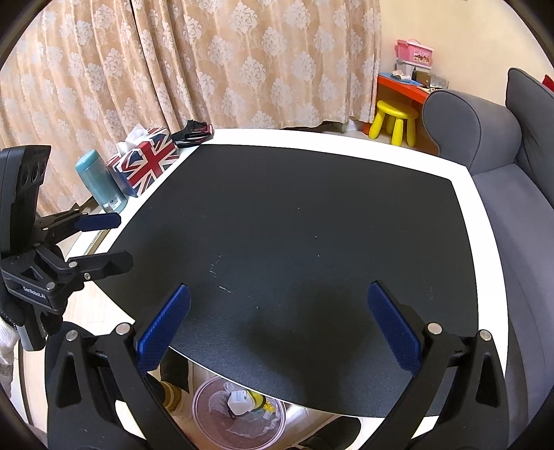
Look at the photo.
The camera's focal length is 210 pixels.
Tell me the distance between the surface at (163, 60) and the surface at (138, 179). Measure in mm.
801 mm
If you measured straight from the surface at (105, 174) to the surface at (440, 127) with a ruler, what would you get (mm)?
868 mm
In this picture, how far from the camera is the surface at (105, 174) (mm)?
340 mm
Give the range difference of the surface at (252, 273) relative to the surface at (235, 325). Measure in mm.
44 mm
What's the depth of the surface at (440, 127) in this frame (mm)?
431 mm
